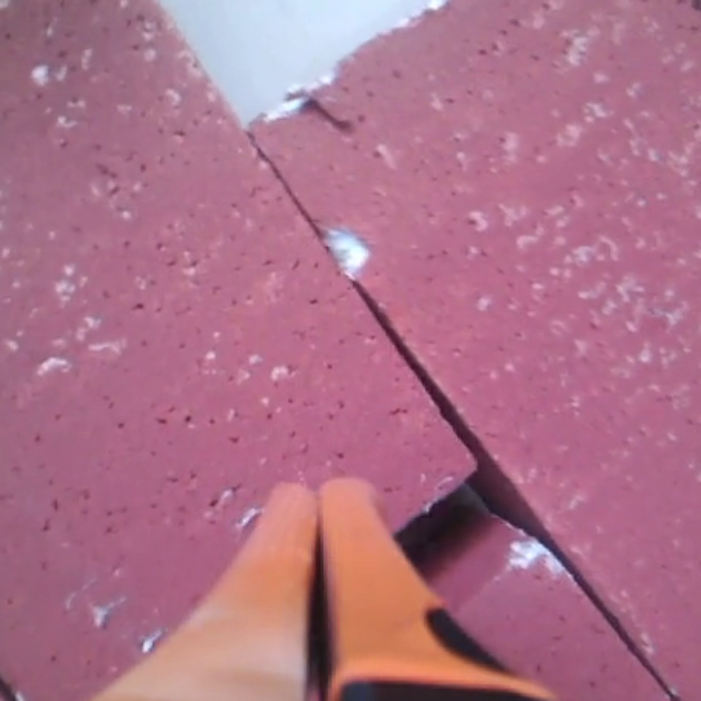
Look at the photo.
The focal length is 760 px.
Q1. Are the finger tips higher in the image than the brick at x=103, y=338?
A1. No

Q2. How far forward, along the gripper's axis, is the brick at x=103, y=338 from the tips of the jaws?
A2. About 6.6 centimetres

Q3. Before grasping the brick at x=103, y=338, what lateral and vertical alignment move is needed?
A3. Left: 5.1 centimetres, up: 0.9 centimetres

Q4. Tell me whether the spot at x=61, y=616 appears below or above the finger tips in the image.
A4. Below

